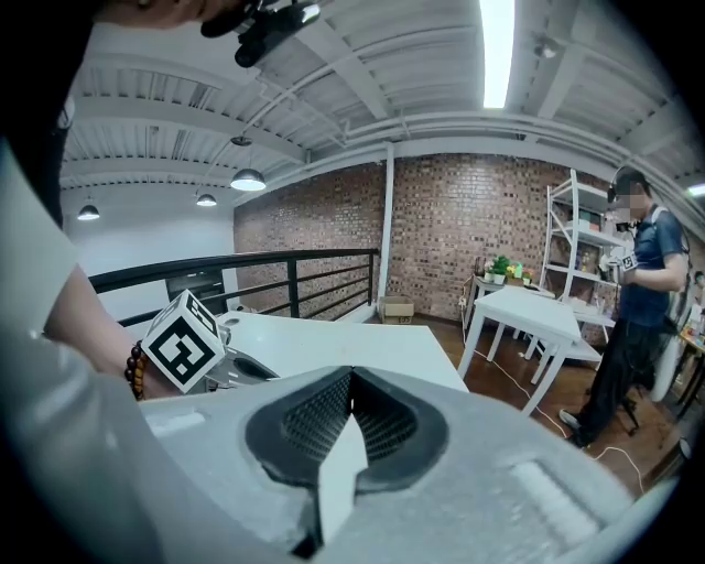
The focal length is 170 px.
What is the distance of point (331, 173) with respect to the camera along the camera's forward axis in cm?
257.1

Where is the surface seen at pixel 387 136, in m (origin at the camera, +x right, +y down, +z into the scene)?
(0.394, -1.971, 1.704)

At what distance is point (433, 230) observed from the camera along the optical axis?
6.626 ft

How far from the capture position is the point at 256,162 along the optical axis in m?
2.848

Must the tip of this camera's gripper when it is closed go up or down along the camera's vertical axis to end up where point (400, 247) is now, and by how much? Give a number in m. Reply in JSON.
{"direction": "up", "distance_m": 0.619}

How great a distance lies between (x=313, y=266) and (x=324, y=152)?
7.202 ft

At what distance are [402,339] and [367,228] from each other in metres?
2.262

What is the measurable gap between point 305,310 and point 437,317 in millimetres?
2640

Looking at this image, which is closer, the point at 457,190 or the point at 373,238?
the point at 457,190

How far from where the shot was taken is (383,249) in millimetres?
2268

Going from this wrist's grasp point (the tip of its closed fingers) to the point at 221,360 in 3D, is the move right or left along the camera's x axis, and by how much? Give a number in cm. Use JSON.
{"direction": "left", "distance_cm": 16.4}

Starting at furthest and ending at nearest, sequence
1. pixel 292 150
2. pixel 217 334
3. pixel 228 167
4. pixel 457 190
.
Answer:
1. pixel 228 167
2. pixel 292 150
3. pixel 457 190
4. pixel 217 334

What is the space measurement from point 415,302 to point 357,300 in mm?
960

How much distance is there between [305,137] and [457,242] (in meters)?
2.968

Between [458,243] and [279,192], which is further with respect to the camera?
[279,192]

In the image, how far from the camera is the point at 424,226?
2.063 m

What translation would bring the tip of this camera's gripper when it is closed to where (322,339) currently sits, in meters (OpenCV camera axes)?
(-0.095, 0.102, 0.359)

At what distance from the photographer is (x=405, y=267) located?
7.576 feet

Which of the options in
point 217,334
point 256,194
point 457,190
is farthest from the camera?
point 256,194

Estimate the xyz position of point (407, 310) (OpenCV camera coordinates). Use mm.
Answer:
(643, 299, 2071)

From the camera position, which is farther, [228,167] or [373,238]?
[228,167]

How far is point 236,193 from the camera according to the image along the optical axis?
4.199 meters

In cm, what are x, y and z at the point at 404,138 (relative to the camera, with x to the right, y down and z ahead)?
(68.4, -213.1, 185.4)

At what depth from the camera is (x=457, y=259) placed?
1.939 meters

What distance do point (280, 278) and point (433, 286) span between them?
10.875 ft

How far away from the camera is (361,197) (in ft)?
7.896

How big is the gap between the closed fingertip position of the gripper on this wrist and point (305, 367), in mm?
295
